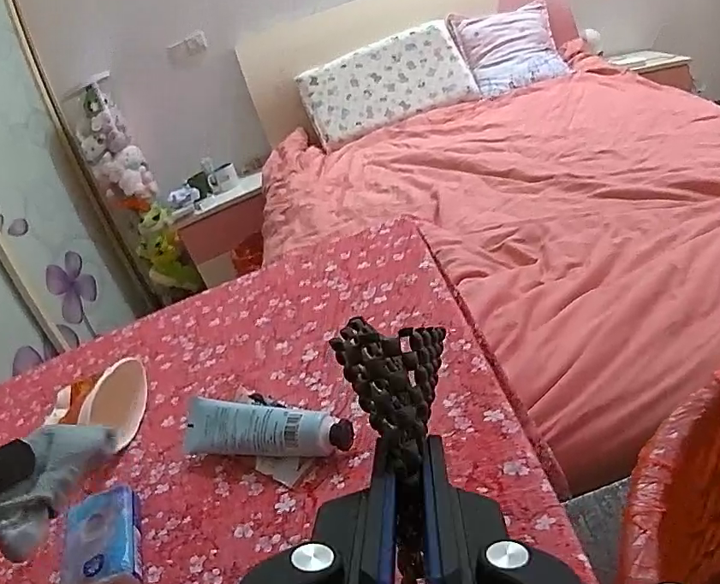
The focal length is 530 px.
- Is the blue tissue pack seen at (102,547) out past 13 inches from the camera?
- No
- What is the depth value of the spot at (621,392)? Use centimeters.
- Roughly 54.5 centimeters from the viewpoint.
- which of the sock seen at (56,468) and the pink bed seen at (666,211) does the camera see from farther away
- The pink bed is the farther one.
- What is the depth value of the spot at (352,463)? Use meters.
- Looks like 0.265 meters.
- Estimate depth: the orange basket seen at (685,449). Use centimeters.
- About 20.7 centimeters from the camera.
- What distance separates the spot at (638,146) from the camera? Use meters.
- Maybe 1.144 meters.
